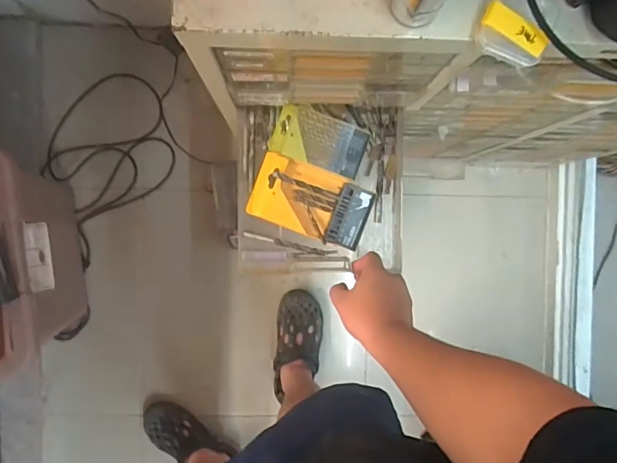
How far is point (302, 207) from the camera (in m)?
0.69
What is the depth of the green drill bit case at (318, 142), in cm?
69.0
